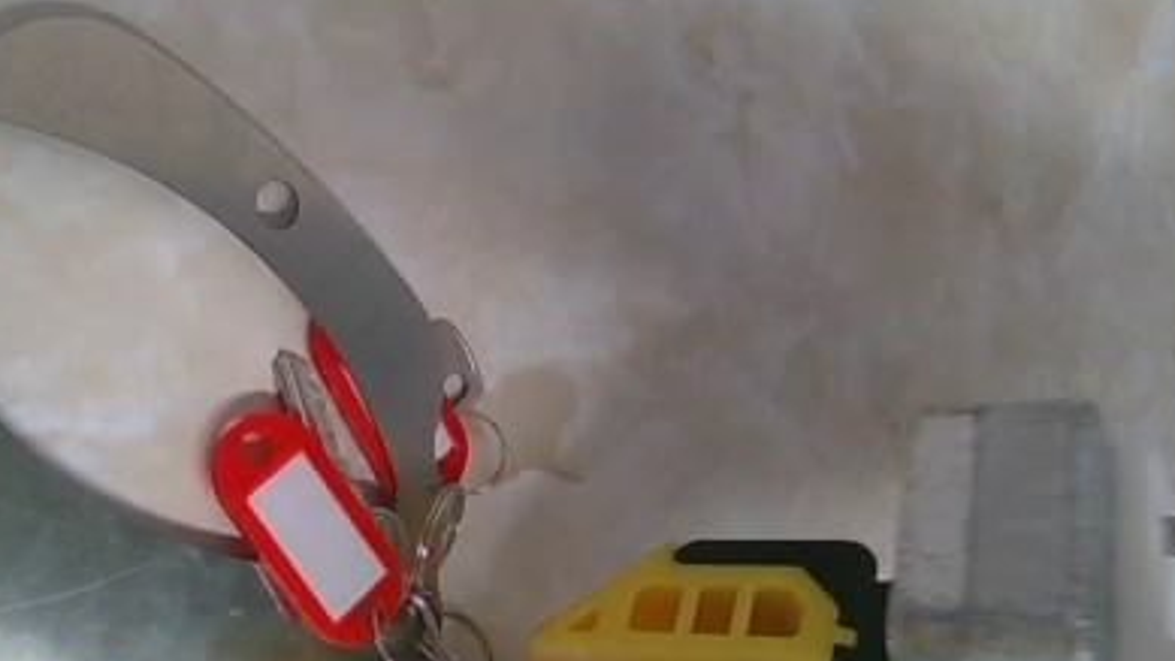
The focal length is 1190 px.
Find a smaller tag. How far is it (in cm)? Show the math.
Location: (315, 541)
Endpoints: (234, 422), (373, 624)
Size in pixels = √((373 − 234)² + (624 − 422)²) = 245 px
Actual size ≈ 4.7 cm
Depth = focal length × actual size ÷ size in pixels = 1190 × 4.7 ÷ 245 = 22.8 cm
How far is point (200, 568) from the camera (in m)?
0.21
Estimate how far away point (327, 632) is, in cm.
22.0
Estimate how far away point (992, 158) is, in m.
0.39
